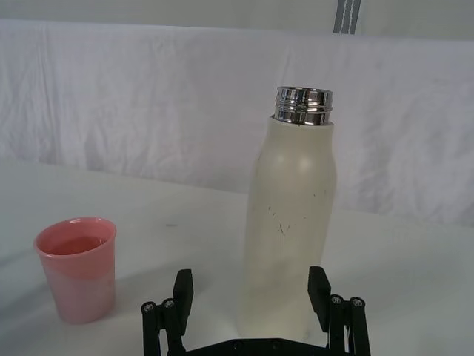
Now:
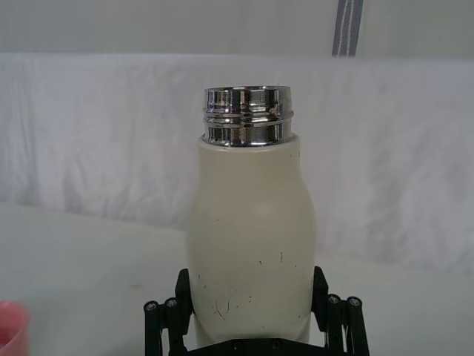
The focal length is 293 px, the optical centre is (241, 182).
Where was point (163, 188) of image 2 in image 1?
[180, 149]
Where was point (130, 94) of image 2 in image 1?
[151, 62]
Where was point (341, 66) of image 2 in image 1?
[343, 41]
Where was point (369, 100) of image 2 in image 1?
[367, 72]
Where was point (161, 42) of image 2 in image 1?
[174, 14]
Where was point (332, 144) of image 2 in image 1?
[332, 111]
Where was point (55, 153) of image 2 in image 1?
[78, 117]
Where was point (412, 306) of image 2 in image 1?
[393, 242]
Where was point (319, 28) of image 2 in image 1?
[323, 5]
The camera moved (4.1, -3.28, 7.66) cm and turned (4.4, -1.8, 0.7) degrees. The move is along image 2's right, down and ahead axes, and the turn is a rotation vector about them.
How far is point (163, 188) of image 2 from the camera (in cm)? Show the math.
Same point in image 1: (180, 149)
Lens distortion: small
Without the rotation = (180, 149) rotated by (-4.4, 1.8, -0.7) degrees = (190, 172)
Parallax in x = 190 - 163 = 27 px
Pixels from centre = 190 - 241 = -51 px
Depth = (focal length * move right - pixels from centre * move ahead) / parallax = (293 * 4.1 - (-51) * 7.66) / 27 = (1201.3 - (-390.66)) / 27 = 1591.96 / 27 = 59.0 cm
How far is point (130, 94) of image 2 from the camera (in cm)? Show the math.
Same point in image 1: (151, 62)
Lens distortion: small
Without the rotation = (151, 62) rotated by (-4.4, 1.8, -0.7) degrees = (162, 89)
Parallax in x = 162 - 130 = 32 px
Pixels from centre = 162 - 241 = -79 px
Depth = (focal length * move right - pixels from centre * move ahead) / parallax = (293 * 4.1 - (-79) * 7.66) / 32 = (1201.3 - (-605.14)) / 32 = 1806.44 / 32 = 56.5 cm
